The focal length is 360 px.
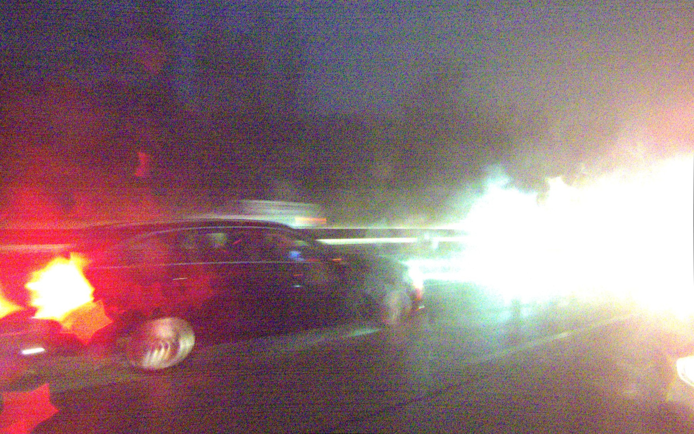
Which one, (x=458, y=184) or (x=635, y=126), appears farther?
(x=458, y=184)

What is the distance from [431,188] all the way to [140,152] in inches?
992

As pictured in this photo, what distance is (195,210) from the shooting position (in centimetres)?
2325

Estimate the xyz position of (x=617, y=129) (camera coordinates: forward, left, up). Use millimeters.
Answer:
(21436, -16158, 5220)

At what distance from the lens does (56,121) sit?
2068 centimetres

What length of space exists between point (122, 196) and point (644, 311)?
25.3 metres

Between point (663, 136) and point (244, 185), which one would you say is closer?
point (663, 136)

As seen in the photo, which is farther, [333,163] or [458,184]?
[458,184]

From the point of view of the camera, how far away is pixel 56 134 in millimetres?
20784

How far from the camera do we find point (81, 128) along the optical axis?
25242 millimetres

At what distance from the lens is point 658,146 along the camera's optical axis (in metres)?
20.5

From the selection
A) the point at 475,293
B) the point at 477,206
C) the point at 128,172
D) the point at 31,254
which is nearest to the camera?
the point at 31,254

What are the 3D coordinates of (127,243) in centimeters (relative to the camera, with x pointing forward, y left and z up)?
(347, 217, -22)

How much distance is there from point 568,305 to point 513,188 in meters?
35.7

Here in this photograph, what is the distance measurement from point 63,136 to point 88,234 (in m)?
23.3

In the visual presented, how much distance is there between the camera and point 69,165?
2138 cm

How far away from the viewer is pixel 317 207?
17.8m

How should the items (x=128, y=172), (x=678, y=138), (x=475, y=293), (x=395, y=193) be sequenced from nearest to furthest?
(x=475, y=293) → (x=678, y=138) → (x=128, y=172) → (x=395, y=193)

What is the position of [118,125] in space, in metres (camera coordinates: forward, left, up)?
(25.72, 16.75, 6.55)

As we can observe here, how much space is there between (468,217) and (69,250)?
35.9 m

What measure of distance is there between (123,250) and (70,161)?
2335 centimetres

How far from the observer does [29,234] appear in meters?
3.13

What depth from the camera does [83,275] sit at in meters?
3.11
